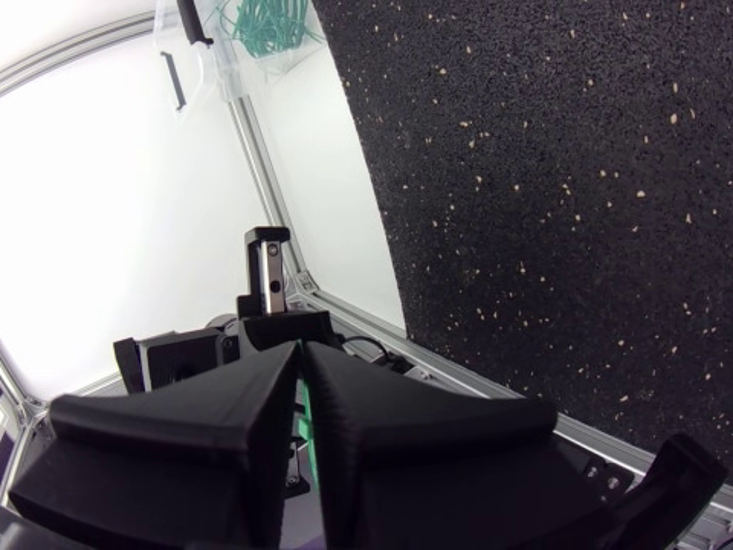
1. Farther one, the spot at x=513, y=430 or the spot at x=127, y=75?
the spot at x=127, y=75
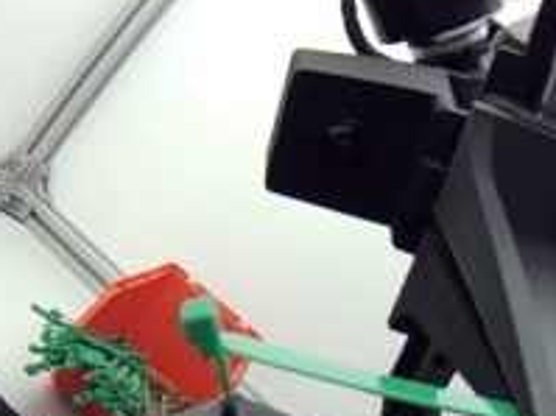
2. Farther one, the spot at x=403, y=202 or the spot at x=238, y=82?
the spot at x=238, y=82
